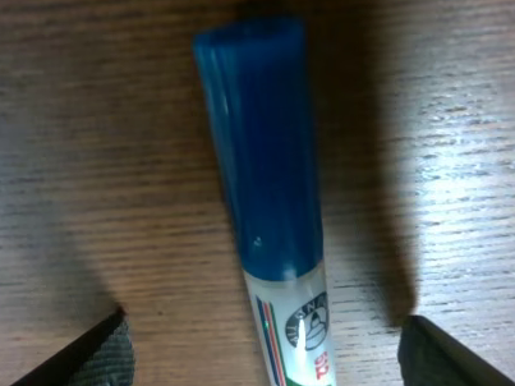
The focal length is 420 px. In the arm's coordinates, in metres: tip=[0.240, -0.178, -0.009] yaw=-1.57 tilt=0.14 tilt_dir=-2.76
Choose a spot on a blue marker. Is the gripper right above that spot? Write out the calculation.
Blue marker: at (251, 53)
Going straight down, the gripper lands at: (267, 333)
Gap right in the image ~ -0.002 m
Gap up in the image ~ 0.066 m
Image right, in the arm's axes = (cos(yaw), sin(yaw)) = (cos(-1.57), sin(-1.57)) = (0.001, -1.000)
Image up, in the arm's axes = (-sin(yaw), cos(yaw)) = (1.000, 0.001)
Move = gap right * image right + gap up * image up = -0.002 * (0.001, -1.000) + 0.066 * (1.000, 0.001) = (0.066, 0.002) m
Goal = tip + move = (0.240, -0.178) + (0.066, 0.002) = (0.306, -0.176) m
Distance to move = sqrt(0.066**2 + 0.002**2) = 0.066 m
Lined up (within 0.02 m)? 0.066 >= 0.02, so no
